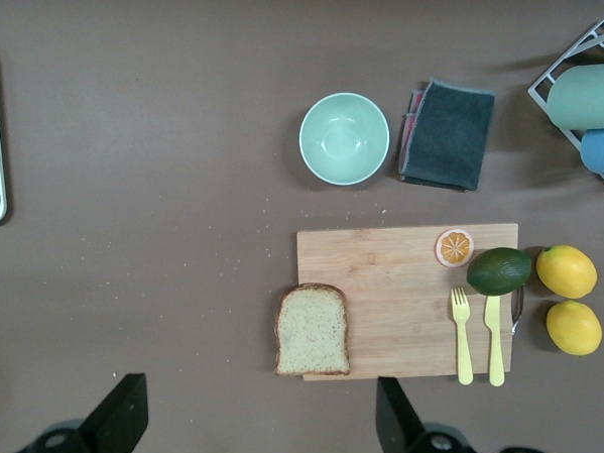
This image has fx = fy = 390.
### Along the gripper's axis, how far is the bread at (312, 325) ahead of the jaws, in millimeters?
409 millimeters

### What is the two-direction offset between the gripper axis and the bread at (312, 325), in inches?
right 2 inches, then down 4 inches

